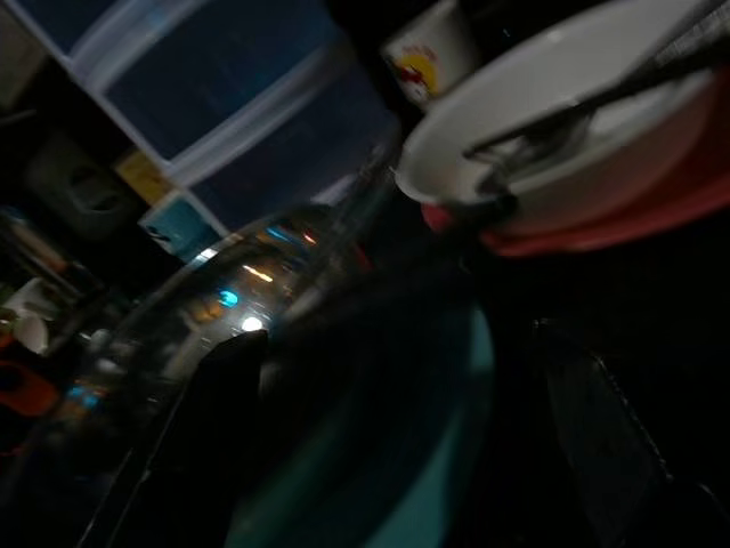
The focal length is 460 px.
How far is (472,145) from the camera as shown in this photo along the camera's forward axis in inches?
10.84

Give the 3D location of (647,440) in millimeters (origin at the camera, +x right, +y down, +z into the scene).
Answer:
(39, 25, 64)

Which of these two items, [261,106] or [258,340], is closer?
[258,340]

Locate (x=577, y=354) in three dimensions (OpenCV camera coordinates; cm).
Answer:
(3.8, 1.7, 8.3)

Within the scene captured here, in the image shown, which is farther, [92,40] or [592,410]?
[92,40]

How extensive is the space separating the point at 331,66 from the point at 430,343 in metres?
0.314

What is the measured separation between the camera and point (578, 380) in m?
0.082

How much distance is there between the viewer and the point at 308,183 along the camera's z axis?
45.1 cm

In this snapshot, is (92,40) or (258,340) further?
(92,40)

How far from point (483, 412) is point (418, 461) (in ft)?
0.080

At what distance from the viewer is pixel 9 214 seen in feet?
1.766

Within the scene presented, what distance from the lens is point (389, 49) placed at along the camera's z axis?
435mm

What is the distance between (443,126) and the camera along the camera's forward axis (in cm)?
27.8

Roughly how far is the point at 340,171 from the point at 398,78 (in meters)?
0.110

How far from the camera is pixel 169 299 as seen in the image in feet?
0.755

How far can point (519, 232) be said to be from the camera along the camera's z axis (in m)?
0.189

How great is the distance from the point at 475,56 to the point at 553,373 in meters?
0.412
